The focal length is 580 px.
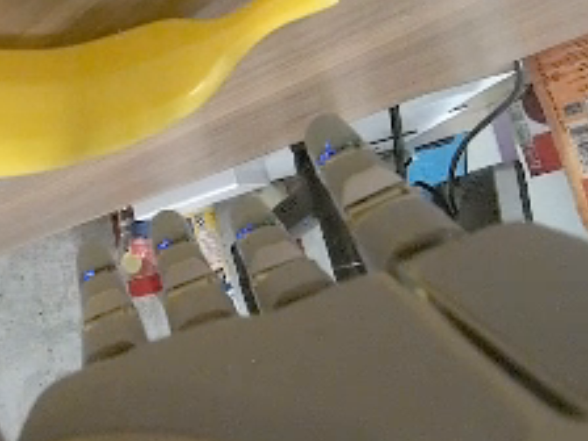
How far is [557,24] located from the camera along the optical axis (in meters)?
0.370

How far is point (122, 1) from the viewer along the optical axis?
161 mm

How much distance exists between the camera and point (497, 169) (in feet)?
2.232

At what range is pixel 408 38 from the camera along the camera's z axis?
0.296 metres

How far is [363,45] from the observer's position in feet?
0.929

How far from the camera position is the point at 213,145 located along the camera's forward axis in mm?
396

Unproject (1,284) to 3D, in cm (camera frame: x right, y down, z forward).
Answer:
(-42.1, 9.3, 78.1)

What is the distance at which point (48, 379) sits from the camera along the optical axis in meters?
0.818

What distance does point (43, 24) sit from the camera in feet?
0.512

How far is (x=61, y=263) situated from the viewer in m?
0.888

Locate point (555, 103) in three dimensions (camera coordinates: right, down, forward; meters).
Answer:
(0.211, -0.097, 0.615)
